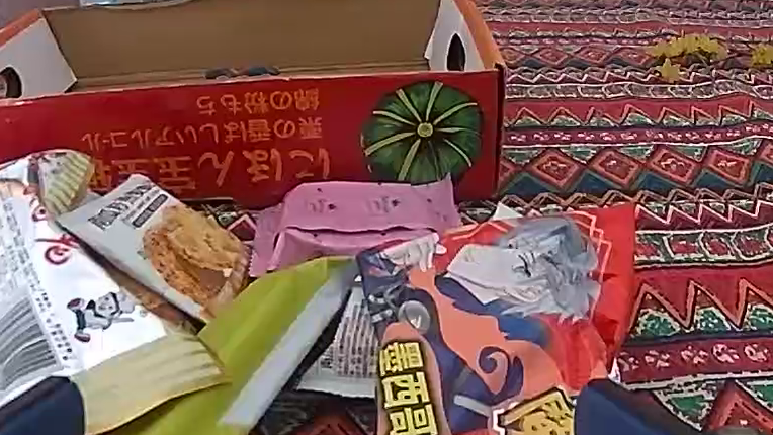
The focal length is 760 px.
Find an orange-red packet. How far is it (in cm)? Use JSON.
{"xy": [493, 368], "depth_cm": 20.3}
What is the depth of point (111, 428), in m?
0.20
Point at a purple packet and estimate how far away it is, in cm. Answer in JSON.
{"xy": [361, 222], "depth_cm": 32.2}
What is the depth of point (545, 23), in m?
0.67
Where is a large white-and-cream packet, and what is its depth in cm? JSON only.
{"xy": [7, 297], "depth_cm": 21.8}
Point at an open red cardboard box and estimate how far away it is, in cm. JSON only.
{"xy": [209, 125], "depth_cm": 35.4}
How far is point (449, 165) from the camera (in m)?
0.36
